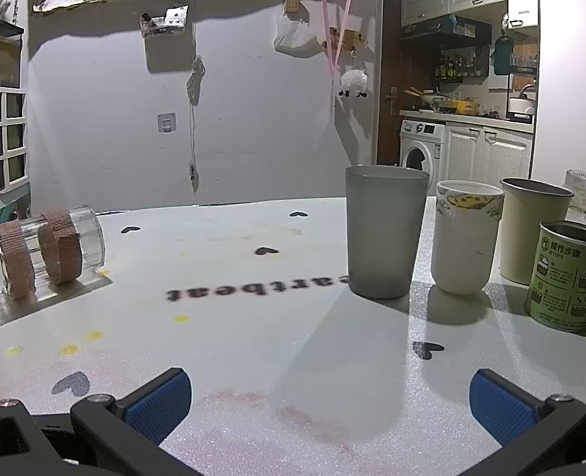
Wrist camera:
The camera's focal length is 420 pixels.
Q: Of the two, the white table seen at (247, 313) and the surface at (59, 385), which one is farther back?
A: The white table seen at (247, 313)
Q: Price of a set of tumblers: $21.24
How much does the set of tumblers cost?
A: $21.24
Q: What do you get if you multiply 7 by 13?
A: It's 91
Q: Find how much deeper the grey tumbler seen at (384, 232) is than the surface at (308, 423) in this image.
A: 133 mm
Q: Determine the distance from the green tin seen at (568, 284) to the grey tumbler seen at (384, 232).
A: 167 mm
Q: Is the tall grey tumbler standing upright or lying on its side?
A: Upright
Q: distance camera the white cup seen at (466, 235)
A: 356 mm
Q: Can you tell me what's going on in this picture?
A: A gripper faces a white table holding several cups and a green tin, with a wall and a kitchen area in the background.
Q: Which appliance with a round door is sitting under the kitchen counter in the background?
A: Washer
